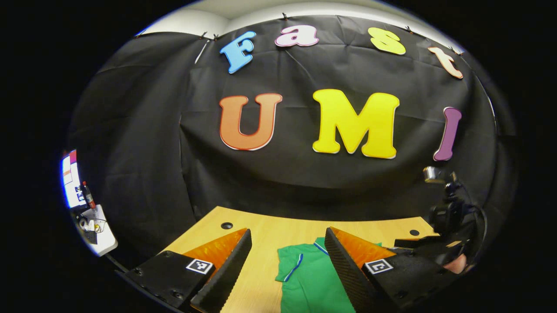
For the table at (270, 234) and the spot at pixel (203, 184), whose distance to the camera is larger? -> the spot at pixel (203, 184)
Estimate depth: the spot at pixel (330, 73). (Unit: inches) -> approx. 16.8in
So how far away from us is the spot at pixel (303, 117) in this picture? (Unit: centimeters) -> approx. 51.2cm
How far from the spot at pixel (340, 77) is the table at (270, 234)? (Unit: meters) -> approx. 0.749m
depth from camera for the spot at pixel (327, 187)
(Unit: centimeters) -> approx. 53.7cm
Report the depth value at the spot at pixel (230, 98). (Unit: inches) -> approx. 21.6in
